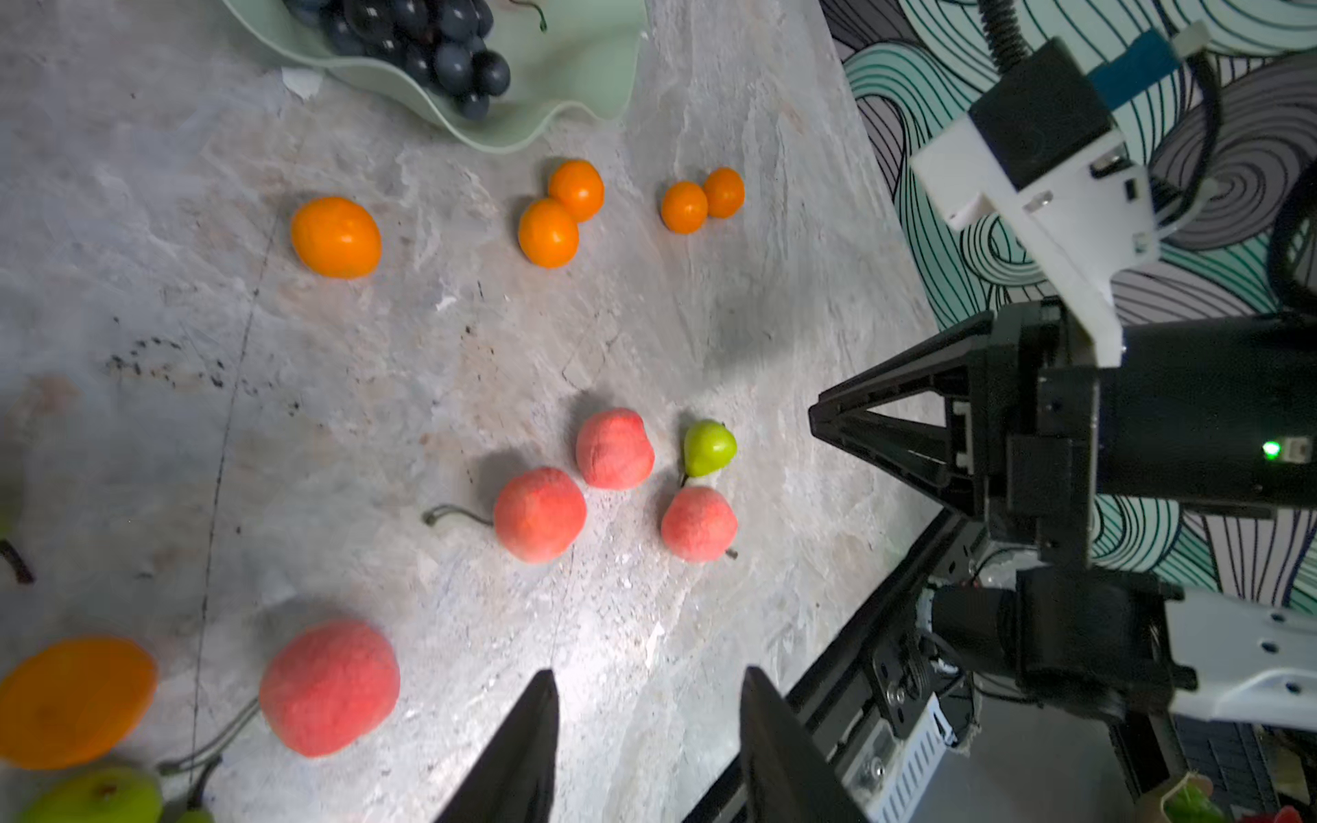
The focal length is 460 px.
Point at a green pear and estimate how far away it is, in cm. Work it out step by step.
Location: (710, 444)
Opposite edges: (684, 449), (736, 446)
Size in pixels = √((736 - 684)² + (449 - 446)²) = 52 px
True size ≈ 3.2 cm
Distance = focal length · true size / size in pixels = 460 · 3.2 / 52 = 28.3 cm
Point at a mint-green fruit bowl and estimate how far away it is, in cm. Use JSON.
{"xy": [573, 64], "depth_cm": 26.3}
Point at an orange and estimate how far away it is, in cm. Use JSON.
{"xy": [335, 232], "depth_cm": 18.6}
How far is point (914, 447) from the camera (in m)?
0.20
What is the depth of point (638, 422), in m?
0.24
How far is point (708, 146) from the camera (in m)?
0.37
